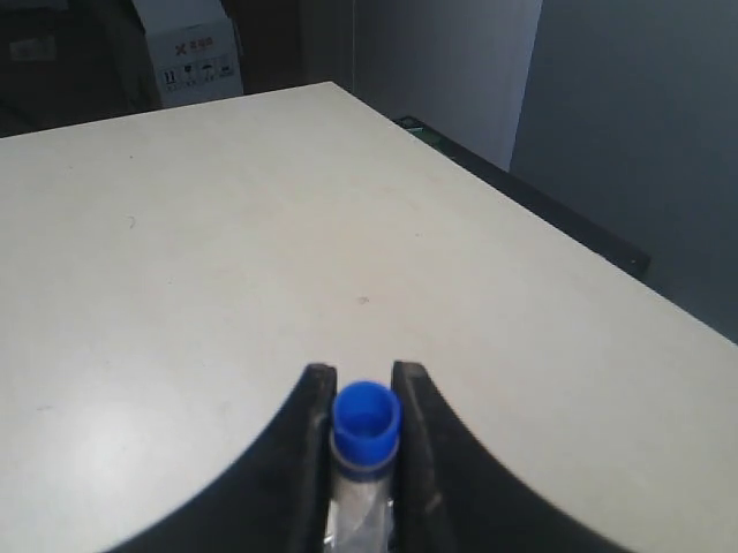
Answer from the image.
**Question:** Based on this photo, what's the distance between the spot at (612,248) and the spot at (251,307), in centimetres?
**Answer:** Approx. 59.1 cm.

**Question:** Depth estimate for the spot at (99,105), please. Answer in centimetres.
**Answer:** Approx. 164.5 cm.

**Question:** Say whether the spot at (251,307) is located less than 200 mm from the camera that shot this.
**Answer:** No.

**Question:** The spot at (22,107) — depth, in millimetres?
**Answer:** Approx. 1529 mm.

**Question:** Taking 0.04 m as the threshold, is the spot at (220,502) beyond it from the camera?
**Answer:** Yes.

